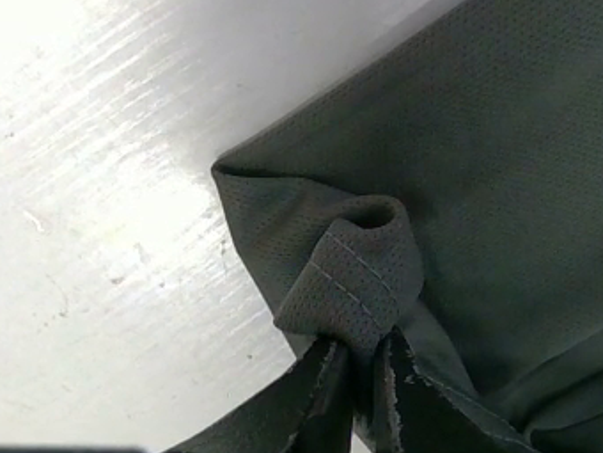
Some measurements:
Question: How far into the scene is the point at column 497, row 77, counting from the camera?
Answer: 145 millimeters

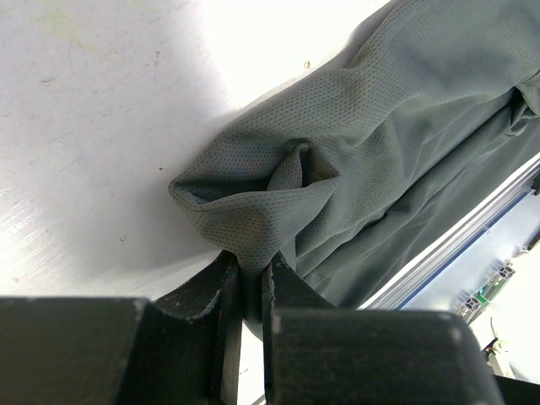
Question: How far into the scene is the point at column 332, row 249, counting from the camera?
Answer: 196 millimeters

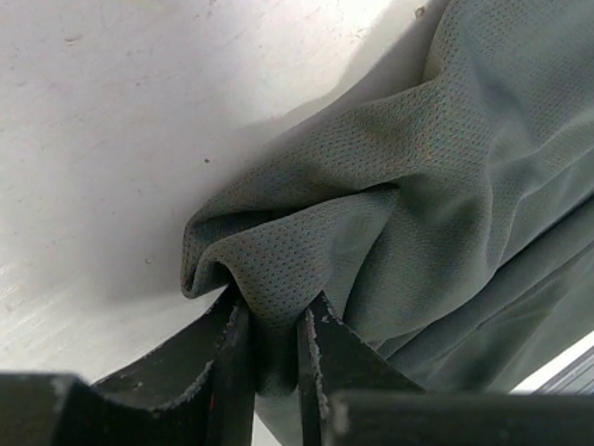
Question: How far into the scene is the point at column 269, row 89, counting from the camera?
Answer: 122 millimeters

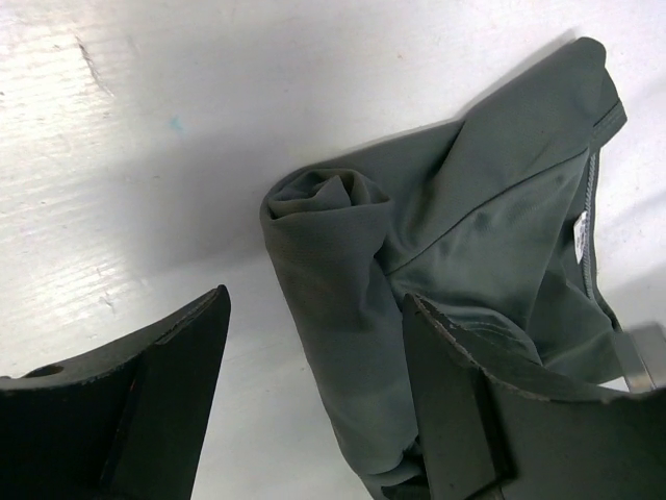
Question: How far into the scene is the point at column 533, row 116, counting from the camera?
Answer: 218 millimeters

